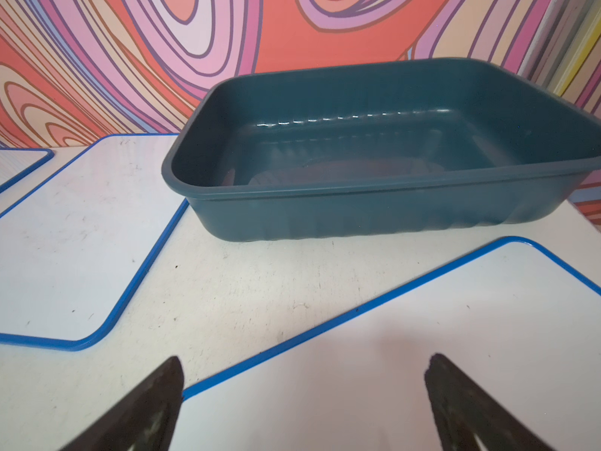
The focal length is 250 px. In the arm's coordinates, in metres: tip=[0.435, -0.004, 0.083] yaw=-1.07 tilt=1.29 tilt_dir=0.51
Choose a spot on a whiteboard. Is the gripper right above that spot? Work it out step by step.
Whiteboard: at (566, 357)
Going straight down, the gripper lands at: (313, 420)
Offset right in the image ≈ 0.159 m
Offset up in the image ≈ 0.029 m
Image right, in the arm's axes = (cos(yaw), sin(yaw)) = (cos(-1.07), sin(-1.07)) = (0.480, -0.877)
Image up, in the arm's axes = (-sin(yaw), cos(yaw)) = (0.877, 0.480)
Move = offset right × image right + offset up × image up = 0.159 × (0.480, -0.877) + 0.029 × (0.877, 0.480) = (0.102, -0.126) m
New position = tip + move = (0.435, -0.004) + (0.102, -0.126) = (0.537, -0.130) m
Length of the move = √(0.102² + (-0.126)²) = 0.162 m
Lined up (within 0.02 m)? 0.162 ≥ 0.02, so no
